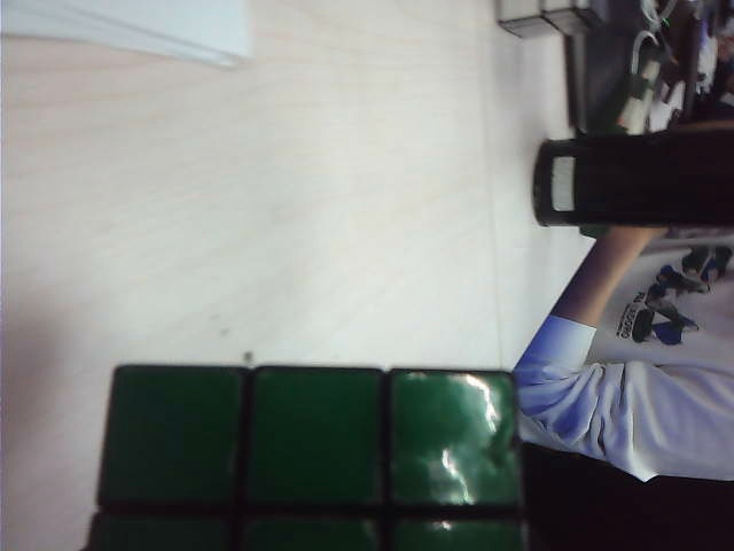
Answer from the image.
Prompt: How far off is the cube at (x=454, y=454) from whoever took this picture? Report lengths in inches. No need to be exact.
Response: The camera is 3 inches from the cube at (x=454, y=454).

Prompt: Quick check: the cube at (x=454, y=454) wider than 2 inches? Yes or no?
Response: No

